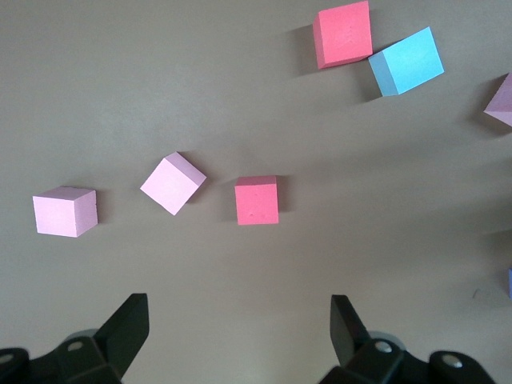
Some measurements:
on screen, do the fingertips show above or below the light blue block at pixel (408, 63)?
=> In the camera image, the fingertips are below the light blue block at pixel (408, 63).
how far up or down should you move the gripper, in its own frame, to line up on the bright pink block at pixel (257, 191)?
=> For the arm to point straight at the bright pink block at pixel (257, 191), its up/down shift in the end effector's frame is 4.3 cm up.
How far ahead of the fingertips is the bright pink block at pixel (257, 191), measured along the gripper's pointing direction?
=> The bright pink block at pixel (257, 191): 28.3 cm.
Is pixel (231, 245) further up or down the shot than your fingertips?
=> Pixel (231, 245) is further up in the shot.
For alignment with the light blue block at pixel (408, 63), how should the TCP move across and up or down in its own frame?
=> To line the gripper up with the light blue block at pixel (408, 63) in its own frame, it should move 19.8 cm to the right and 20.8 cm up.
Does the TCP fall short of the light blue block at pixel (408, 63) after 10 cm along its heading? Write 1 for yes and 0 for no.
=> 1
